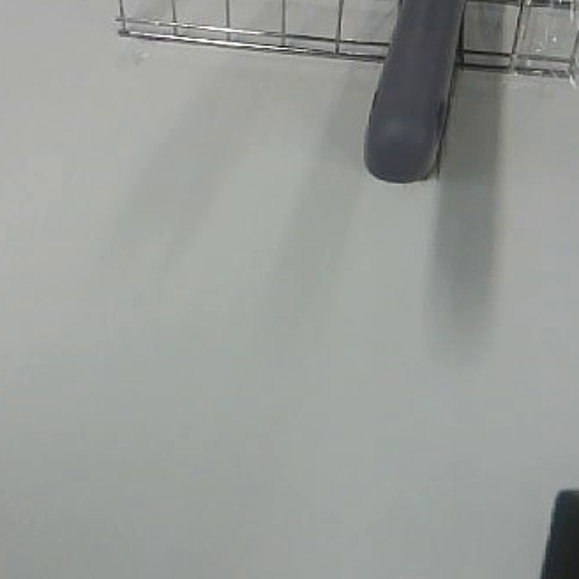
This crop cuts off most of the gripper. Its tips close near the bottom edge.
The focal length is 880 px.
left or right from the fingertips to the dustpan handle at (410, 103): right
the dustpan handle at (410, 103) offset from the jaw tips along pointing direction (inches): 9.2
